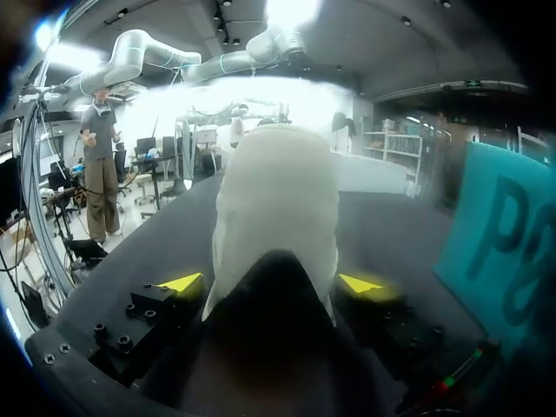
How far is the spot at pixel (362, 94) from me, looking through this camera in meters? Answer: From the viewpoint of this photo, the spot at pixel (362, 94) is 3.67 meters away.
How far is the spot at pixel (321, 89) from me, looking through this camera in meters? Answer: From the viewpoint of this photo, the spot at pixel (321, 89) is 3.78 meters away.
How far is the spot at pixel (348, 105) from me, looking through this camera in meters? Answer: From the viewpoint of this photo, the spot at pixel (348, 105) is 3.97 meters away.
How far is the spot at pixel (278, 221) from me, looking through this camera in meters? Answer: From the viewpoint of this photo, the spot at pixel (278, 221) is 0.08 meters away.
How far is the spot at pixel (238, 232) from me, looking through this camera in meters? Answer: From the viewpoint of this photo, the spot at pixel (238, 232) is 0.08 meters away.
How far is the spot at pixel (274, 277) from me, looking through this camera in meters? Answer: From the viewpoint of this photo, the spot at pixel (274, 277) is 0.07 meters away.
